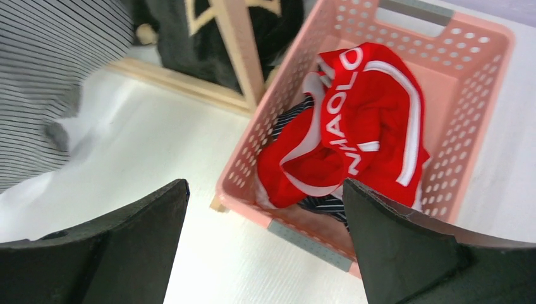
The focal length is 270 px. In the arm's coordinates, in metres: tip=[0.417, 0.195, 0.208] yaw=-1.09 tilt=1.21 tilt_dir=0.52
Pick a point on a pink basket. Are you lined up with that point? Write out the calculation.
Pink basket: at (456, 61)
Where the gripper would land, going straight down: (279, 216)
Gap right in the picture ≈ 0.223 m
Gap up in the picture ≈ 0.184 m
Picture right, in the arm's axes = (cos(yaw), sin(yaw)) = (cos(-1.09), sin(-1.09)) = (0.462, -0.887)
Picture up, in the arm's axes = (-sin(yaw), cos(yaw)) = (0.887, 0.462)
Move = gap right · picture right + gap up · picture up = 0.223 · (0.462, -0.887) + 0.184 · (0.887, 0.462) = (0.266, -0.113) m
Target = tip + move = (0.417, 0.195) + (0.266, -0.113) = (0.683, 0.082) m
Distance to move = √(0.266² + (-0.113)²) = 0.289 m
Lined up (within 0.02 m)? 0.289 ≥ 0.02, so no
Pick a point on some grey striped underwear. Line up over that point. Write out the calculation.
Grey striped underwear: at (64, 36)
Where the gripper would land, going straight down: (279, 216)
Gap right in the picture ≈ -0.189 m
Gap up in the picture ≈ 0.148 m
Picture right, in the arm's axes = (cos(yaw), sin(yaw)) = (cos(-1.09), sin(-1.09)) = (0.462, -0.887)
Picture up, in the arm's axes = (-sin(yaw), cos(yaw)) = (0.887, 0.462)
Move = gap right · picture right + gap up · picture up = -0.189 · (0.462, -0.887) + 0.148 · (0.887, 0.462) = (0.044, 0.236) m
Target = tip + move = (0.417, 0.195) + (0.044, 0.236) = (0.461, 0.431) m
Distance to move = √(0.044² + 0.236²) = 0.240 m
Lined up before the move (within 0.02 m)? 0.240 ≥ 0.02, so no
